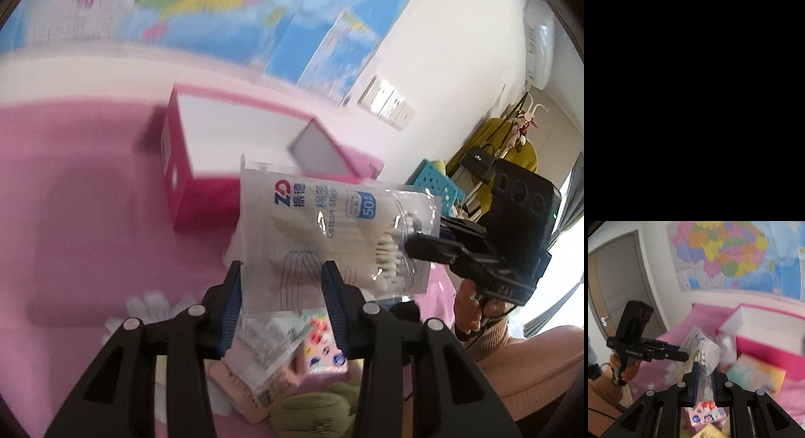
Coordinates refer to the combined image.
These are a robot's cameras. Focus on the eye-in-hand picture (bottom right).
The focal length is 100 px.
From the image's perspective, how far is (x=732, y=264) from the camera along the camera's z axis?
0.350 m

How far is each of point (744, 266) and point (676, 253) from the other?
0.493m

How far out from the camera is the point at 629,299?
109.9 cm

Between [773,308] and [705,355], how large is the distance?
1.193 feet

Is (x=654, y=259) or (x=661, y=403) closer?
(x=661, y=403)

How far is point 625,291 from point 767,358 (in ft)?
4.897

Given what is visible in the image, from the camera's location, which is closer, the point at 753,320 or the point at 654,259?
the point at 753,320

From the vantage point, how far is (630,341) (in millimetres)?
156

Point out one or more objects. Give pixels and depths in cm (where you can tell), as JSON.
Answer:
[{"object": "blurred white bottle", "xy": [726, 348]}, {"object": "pastel tissue pack", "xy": [754, 376], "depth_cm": 17.3}, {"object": "bag", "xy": [704, 349], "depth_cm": 11.7}, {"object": "open pink box", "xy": [771, 354], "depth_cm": 19.2}]

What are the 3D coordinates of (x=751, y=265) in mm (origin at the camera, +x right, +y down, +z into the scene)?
(194, -244, 291)

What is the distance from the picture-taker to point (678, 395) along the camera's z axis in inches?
2.53

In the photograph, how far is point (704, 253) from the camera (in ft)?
1.373

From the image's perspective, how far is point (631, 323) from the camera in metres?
0.154

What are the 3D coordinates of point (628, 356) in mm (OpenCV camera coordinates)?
(-117, 42, 143)

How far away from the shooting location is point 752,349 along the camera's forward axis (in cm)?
23.2

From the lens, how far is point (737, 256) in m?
0.309

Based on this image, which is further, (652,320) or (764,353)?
(652,320)

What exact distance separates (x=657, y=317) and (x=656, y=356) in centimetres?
135.9
